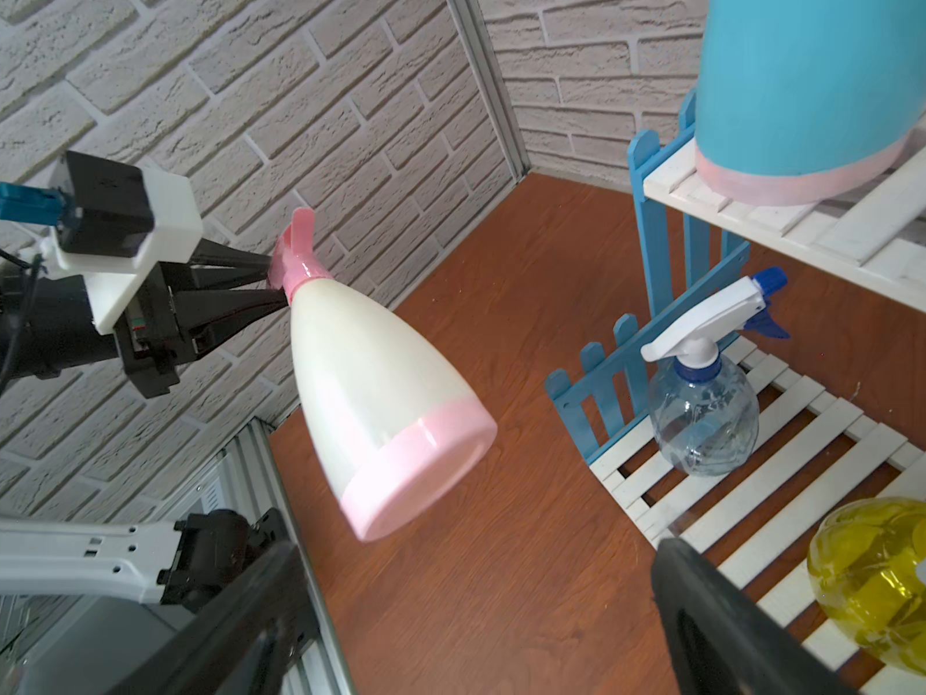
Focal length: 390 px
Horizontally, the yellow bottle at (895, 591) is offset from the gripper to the right.
